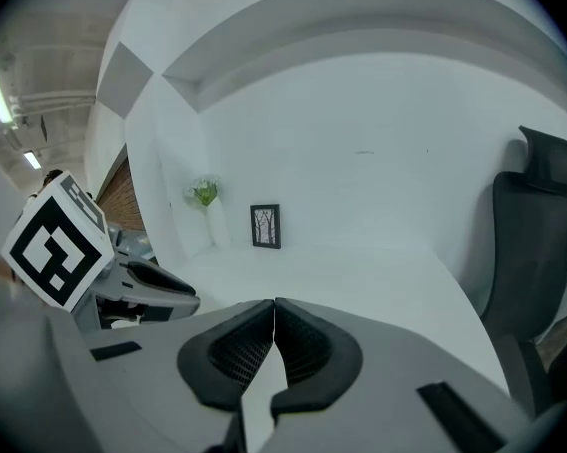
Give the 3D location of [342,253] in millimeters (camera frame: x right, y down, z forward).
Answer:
(175, 80, 430)

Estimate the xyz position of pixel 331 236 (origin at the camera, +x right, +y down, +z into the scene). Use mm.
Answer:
(150, 31, 461)

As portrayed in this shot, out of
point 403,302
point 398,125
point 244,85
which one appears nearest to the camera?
point 403,302

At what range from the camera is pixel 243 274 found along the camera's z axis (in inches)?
15.69

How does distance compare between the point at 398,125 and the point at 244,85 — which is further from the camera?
the point at 244,85

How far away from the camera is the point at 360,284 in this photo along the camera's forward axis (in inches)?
11.93

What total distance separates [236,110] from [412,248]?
2.352 feet

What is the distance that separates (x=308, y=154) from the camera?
40.6 centimetres

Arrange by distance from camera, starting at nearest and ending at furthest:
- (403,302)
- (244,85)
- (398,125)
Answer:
(403,302) → (398,125) → (244,85)

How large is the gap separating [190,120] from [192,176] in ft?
0.75

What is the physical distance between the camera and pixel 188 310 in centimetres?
13.5

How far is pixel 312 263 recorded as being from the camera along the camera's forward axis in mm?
409

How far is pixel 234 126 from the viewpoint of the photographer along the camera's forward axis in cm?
45.1

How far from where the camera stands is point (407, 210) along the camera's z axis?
352mm

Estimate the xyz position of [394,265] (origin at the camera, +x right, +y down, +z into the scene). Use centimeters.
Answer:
(28.3, 10.0, 33.3)

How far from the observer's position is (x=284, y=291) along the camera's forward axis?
0.32 metres

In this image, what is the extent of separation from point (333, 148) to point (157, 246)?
0.85m

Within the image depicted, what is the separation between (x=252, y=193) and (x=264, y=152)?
0.15 m

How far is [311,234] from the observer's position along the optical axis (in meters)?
0.48

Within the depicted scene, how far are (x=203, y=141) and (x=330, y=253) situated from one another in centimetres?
63.2

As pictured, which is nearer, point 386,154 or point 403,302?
point 403,302

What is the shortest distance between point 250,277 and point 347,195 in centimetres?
34.9

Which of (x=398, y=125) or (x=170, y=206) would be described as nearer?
(x=398, y=125)
